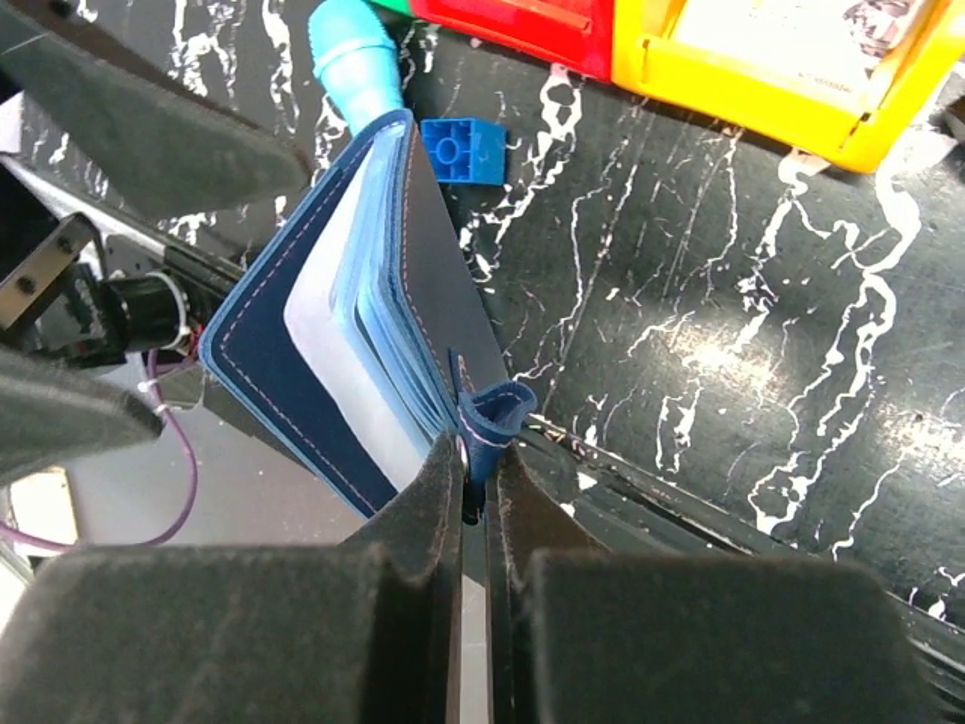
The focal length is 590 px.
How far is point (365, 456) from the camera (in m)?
0.15
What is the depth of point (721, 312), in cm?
30.6
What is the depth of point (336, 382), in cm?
13.7
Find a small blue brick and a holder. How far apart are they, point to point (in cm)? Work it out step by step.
Small blue brick: at (463, 151), depth ≈ 31.4 cm
Holder: at (340, 309), depth ≈ 11.7 cm
Offset in the image plane ≈ 10.5 cm
Depth offset = 31.4 - 11.7 = 19.7 cm
Straight-line distance = √(offset in the image plane² + depth offset²) = √(10.5² + 19.7²) = 22.3 cm
